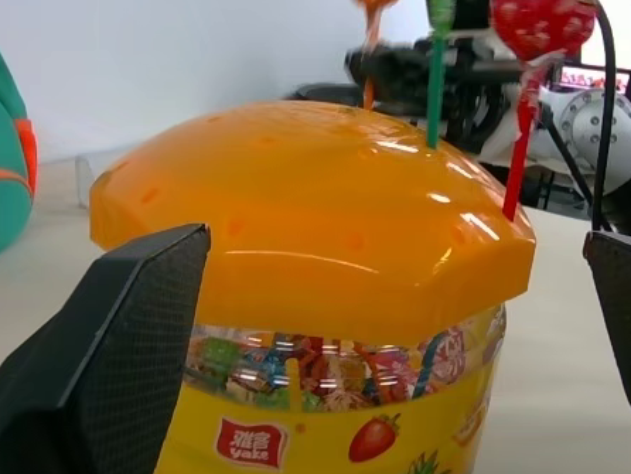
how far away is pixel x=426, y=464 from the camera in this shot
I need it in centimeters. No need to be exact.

about 14 cm

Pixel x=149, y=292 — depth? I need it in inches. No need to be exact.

about 3 in

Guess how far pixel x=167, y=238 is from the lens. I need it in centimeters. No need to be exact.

about 9 cm

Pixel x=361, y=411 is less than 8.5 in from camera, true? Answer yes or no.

yes

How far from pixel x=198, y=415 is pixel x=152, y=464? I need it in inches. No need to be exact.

about 2 in

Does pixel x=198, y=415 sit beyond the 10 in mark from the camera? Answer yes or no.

no

